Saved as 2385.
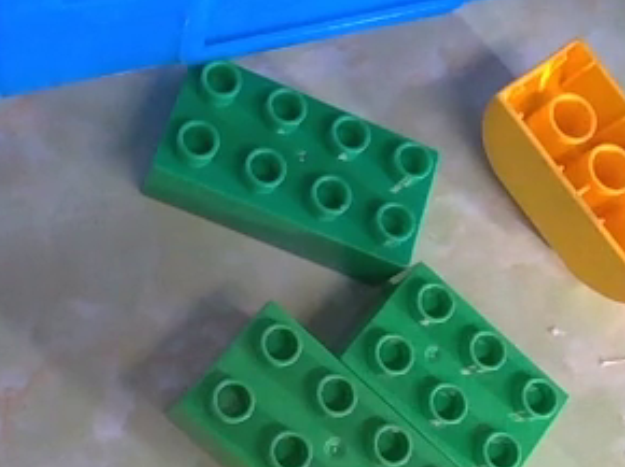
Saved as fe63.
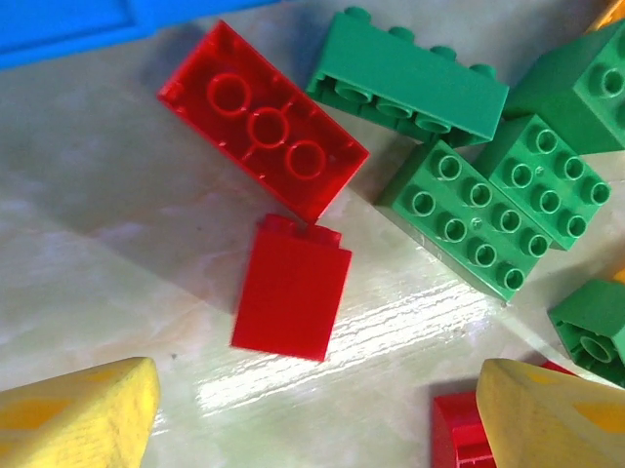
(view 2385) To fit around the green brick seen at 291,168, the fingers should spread 0.03 metres.
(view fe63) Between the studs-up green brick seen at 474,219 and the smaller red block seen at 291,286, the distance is 0.07 metres.
